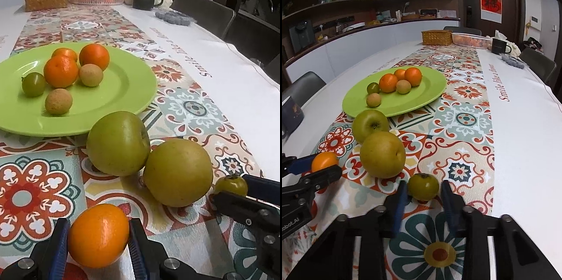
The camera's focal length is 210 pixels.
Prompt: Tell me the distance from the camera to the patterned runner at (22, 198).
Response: It's about 14 centimeters away.

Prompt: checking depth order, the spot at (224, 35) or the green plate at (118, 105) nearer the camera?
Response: The green plate at (118, 105) is closer to the camera.

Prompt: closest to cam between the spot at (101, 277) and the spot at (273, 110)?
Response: The spot at (101, 277), by the look of it.

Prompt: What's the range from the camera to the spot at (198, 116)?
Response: 26 centimeters from the camera.

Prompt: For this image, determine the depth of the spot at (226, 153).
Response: Maybe 22 centimeters.

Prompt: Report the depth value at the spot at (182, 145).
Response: Depth: 14 centimeters.

